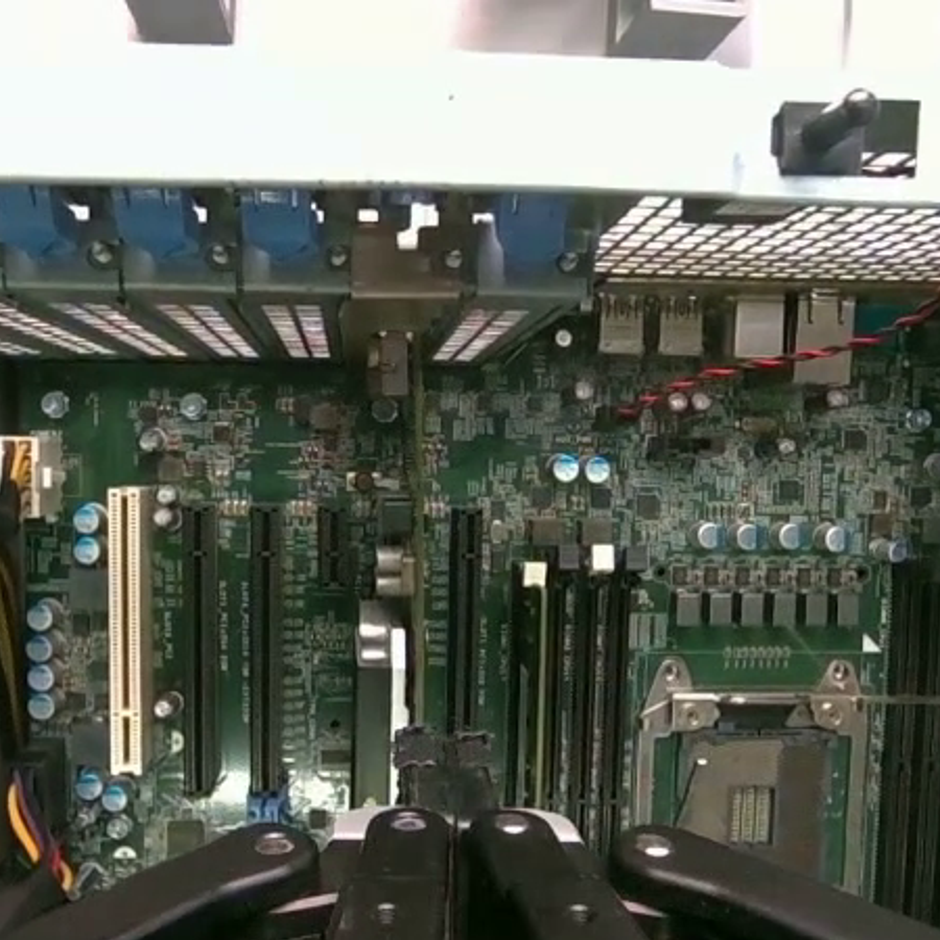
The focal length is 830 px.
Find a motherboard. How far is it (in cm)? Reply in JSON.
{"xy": [295, 565], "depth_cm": 25.6}
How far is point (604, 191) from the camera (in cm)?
10.5
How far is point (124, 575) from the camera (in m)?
0.240
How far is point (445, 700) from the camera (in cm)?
25.8
